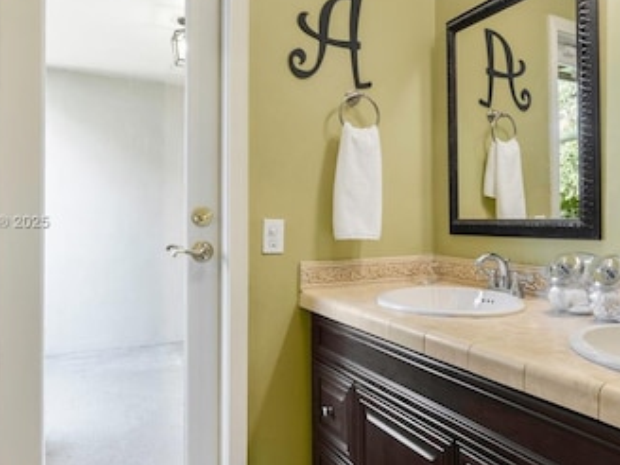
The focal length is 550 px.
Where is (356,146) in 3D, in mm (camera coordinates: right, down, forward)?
(173, -304, 1926)

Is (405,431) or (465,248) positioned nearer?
(405,431)

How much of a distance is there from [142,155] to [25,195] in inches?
13.1

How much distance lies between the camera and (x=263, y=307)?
6.28 ft

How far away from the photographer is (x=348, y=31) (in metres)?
2.01

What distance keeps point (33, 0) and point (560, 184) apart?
64.3 inches

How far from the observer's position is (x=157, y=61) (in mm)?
1875

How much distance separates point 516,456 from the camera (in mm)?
999

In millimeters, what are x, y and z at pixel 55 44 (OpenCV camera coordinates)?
(-721, -553, 1765)

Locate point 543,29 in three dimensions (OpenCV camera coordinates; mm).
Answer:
(752, -657, 1647)

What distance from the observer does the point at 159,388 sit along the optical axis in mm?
1903

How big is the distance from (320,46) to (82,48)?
2.43ft

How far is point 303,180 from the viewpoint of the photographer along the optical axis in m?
1.97

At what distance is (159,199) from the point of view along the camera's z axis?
1.88m

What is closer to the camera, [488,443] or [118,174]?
[488,443]

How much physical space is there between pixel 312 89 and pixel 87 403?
48.7 inches

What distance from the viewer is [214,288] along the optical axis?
1.92m

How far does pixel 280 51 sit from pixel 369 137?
1.37ft

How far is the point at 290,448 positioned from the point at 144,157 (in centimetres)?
109

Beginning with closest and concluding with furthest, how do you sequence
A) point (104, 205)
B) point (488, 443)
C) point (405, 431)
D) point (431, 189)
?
point (488, 443)
point (405, 431)
point (104, 205)
point (431, 189)

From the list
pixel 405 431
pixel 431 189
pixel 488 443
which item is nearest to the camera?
pixel 488 443

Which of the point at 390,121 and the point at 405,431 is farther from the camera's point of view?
the point at 390,121

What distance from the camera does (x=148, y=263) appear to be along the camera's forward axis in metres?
1.88
